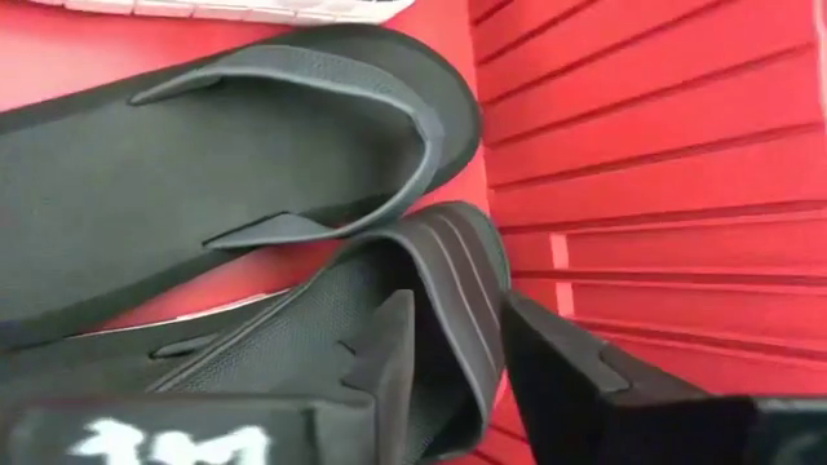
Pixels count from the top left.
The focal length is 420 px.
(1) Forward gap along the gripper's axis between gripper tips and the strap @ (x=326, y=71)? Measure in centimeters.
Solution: about 10.6cm
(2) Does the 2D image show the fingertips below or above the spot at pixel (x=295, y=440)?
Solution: above
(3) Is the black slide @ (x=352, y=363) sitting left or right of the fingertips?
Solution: left
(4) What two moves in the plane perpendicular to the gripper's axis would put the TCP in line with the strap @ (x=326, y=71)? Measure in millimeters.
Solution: left 51mm, up 58mm
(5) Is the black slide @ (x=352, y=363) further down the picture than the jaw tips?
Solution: yes
